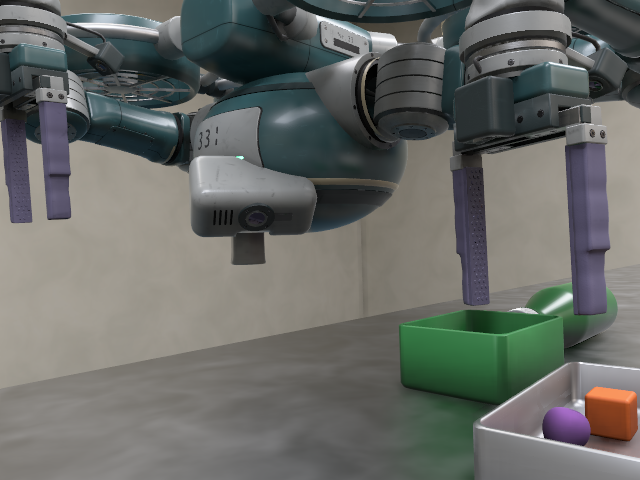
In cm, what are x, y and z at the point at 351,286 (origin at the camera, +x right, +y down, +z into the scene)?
(33.5, 49.4, 583.2)

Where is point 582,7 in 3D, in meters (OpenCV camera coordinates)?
(0.182, -0.161, 0.380)

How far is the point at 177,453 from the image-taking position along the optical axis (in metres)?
0.27

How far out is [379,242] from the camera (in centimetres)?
580.7

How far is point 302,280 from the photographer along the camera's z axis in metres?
5.29

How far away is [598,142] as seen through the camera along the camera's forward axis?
1.031 feet

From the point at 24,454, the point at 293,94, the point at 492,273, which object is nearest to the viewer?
the point at 24,454

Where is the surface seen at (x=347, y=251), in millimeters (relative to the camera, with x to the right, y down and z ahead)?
(290, 121, 5798)

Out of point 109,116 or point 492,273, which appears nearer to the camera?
point 109,116

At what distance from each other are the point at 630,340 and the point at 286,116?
41.7 centimetres

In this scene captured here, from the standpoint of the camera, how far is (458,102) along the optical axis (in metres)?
0.35

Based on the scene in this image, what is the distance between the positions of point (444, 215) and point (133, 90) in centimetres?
468.0

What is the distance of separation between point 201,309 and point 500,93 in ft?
14.06

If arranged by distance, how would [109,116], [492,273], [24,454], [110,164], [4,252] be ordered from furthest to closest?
1. [492,273]
2. [110,164]
3. [4,252]
4. [109,116]
5. [24,454]

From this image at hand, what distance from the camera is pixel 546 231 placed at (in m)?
4.62

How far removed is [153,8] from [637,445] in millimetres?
4571

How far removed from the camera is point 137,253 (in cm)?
403.7

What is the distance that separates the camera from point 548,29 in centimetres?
33.1

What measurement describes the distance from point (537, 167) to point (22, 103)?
4.69m

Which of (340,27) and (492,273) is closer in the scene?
(340,27)

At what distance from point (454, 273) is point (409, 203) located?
849 mm

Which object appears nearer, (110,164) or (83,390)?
(83,390)

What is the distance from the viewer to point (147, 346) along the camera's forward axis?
13.375ft
